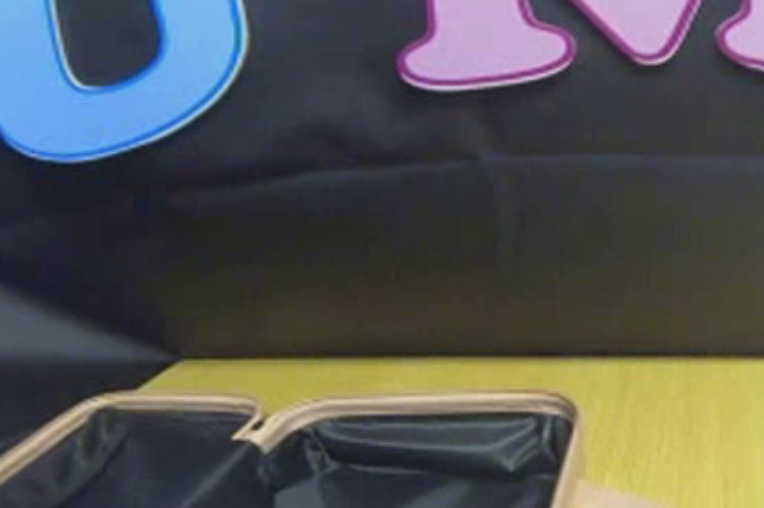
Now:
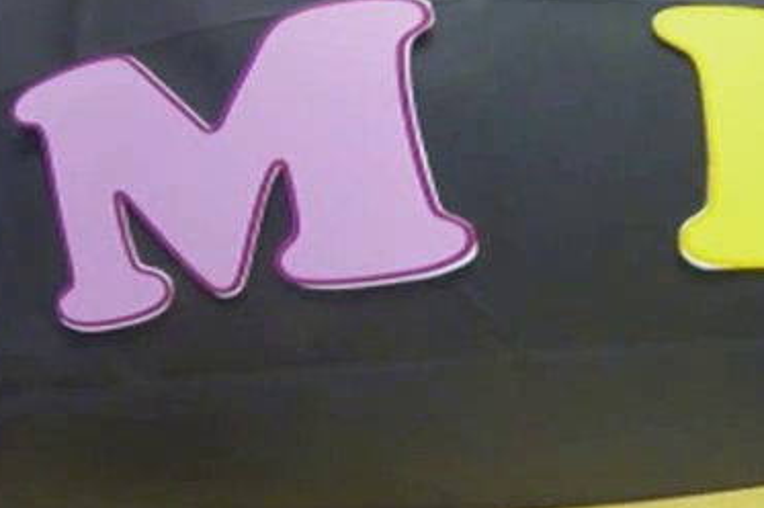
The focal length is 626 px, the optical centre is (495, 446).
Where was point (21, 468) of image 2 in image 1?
[253, 280]
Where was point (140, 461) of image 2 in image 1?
[448, 261]
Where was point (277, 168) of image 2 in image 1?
out of view
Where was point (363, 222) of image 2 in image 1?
out of view
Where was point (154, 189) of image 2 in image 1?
out of view
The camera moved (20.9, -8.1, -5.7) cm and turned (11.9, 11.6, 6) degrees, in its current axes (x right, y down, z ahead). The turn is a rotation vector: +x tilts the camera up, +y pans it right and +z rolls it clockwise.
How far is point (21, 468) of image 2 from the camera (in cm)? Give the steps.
Same point in image 1: (253, 280)
Lens distortion: too large to triangulate
Depth by eye ≈ 55.2 cm
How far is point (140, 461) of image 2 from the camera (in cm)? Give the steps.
Same point in image 1: (448, 261)
Lens distortion: too large to triangulate
Depth by eye ≈ 55.5 cm
